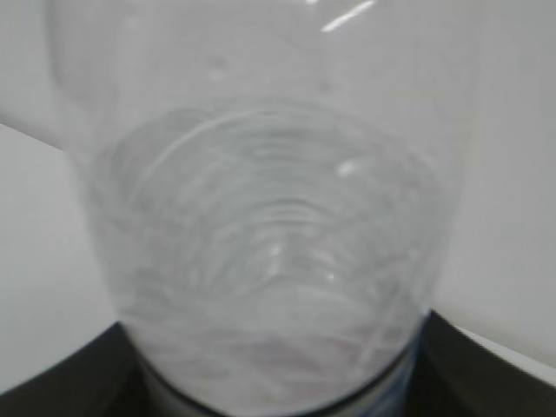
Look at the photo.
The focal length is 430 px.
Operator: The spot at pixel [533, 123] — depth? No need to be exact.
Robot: Approximately 11 inches.
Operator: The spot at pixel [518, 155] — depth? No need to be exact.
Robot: Approximately 12 inches.
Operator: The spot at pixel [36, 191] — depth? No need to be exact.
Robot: Approximately 19 inches.
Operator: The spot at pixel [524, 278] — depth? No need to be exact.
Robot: Approximately 14 inches.
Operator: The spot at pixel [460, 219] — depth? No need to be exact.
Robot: Approximately 14 inches.
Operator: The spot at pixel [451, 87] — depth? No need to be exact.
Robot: Approximately 12 inches.
